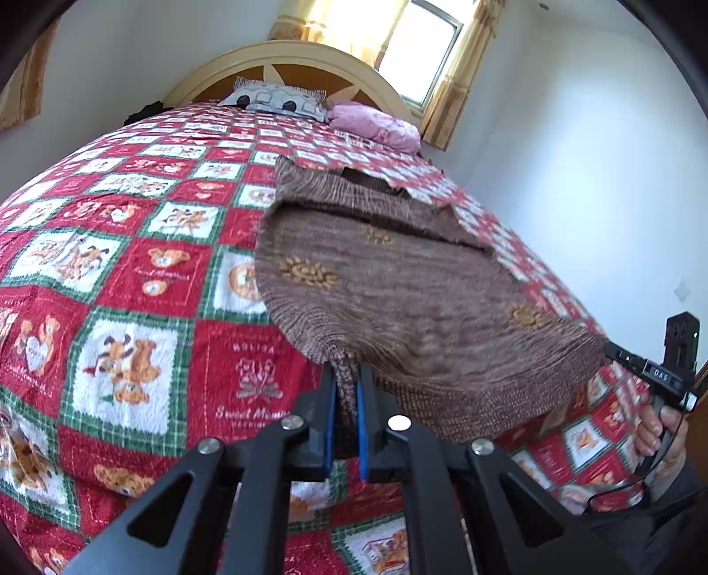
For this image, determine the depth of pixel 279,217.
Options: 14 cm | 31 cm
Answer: 31 cm
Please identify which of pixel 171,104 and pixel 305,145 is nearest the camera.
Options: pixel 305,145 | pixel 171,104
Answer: pixel 305,145
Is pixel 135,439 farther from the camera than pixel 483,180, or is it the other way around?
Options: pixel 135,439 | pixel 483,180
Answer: pixel 483,180
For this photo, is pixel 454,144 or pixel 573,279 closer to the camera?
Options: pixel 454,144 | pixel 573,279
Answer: pixel 573,279
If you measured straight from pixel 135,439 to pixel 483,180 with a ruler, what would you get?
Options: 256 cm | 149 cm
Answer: 256 cm
